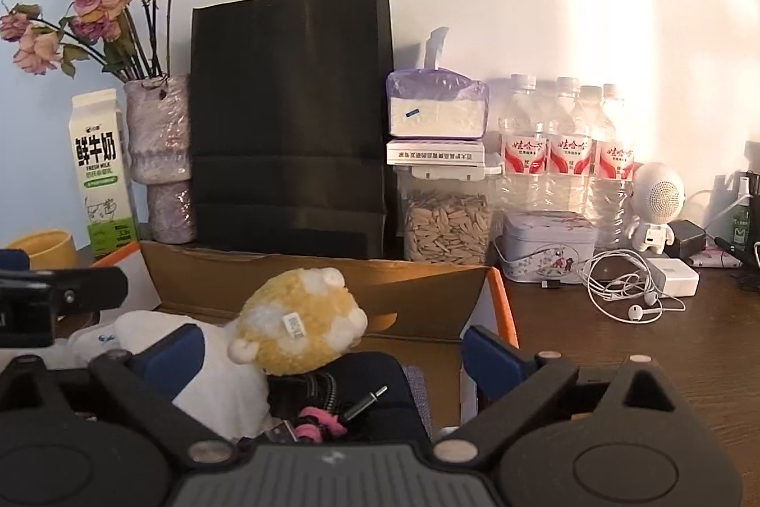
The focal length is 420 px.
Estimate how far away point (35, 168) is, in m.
0.792
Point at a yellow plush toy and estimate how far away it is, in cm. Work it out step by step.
Position in the image: (303, 318)
Edge pixels: (266, 282), (316, 368)
Span in pixels = sqrt((316 - 266)^2 + (368 - 282)^2) = 99 px
Physical span ≈ 5.1 cm
Distance = focal length * physical span / span in pixels = 420 * 5.1 / 99 = 21.6 cm
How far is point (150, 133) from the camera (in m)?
0.517
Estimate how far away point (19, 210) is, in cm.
85.9
